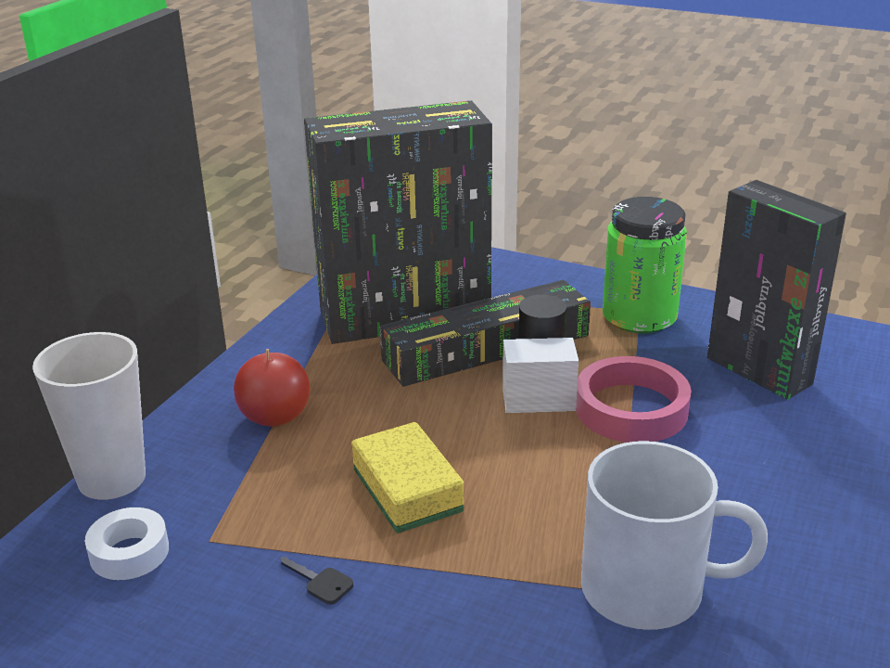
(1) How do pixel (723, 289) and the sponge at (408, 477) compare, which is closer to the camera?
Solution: the sponge at (408, 477)
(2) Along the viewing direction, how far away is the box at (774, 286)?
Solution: 36.3 inches
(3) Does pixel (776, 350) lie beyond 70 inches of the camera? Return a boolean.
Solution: false
